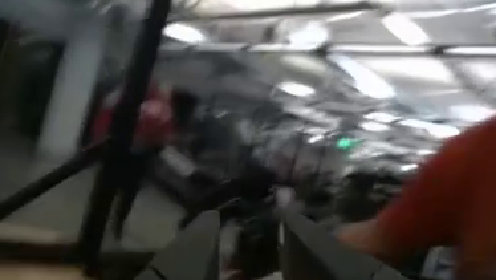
> Is the distance from the camera to the surface at x=130, y=113 smaller than the distance from the camera to the surface at x=316, y=66?
Yep
> Report the depth value at the surface at x=203, y=9. Report lengths in metres.
4.59 m
> What's the depth of the surface at x=129, y=268 in this frame? Report lengths in metres.
0.79 m
